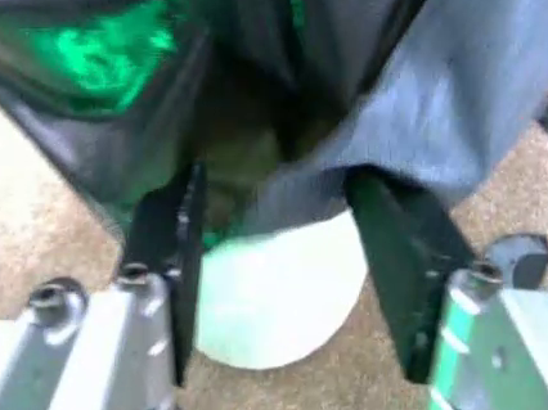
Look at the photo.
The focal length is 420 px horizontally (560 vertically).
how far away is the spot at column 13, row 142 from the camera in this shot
485 mm
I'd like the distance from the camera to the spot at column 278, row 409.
340 mm
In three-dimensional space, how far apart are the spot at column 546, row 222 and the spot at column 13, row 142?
573 mm
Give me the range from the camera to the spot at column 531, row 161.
424 mm
